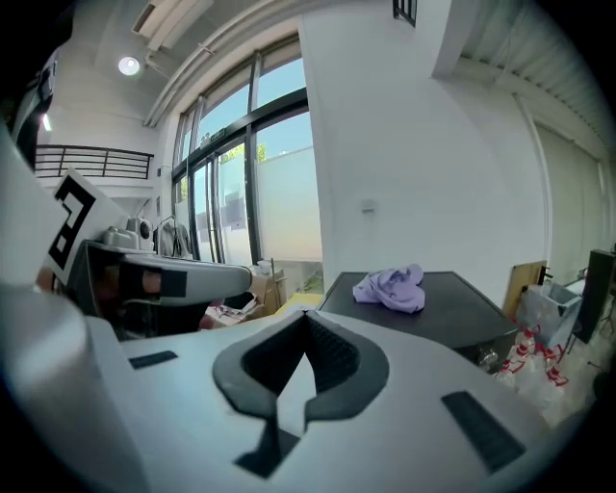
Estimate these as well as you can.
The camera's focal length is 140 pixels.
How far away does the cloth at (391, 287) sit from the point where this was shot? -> approx. 16.3 inches
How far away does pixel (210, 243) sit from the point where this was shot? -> approx. 82.8 inches
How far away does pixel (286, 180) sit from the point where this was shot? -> approx. 60.7 inches
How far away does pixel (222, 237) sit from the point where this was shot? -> approx. 80.6 inches
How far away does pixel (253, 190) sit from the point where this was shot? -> approx. 66.7 inches
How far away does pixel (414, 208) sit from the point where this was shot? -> approx. 34.2 inches
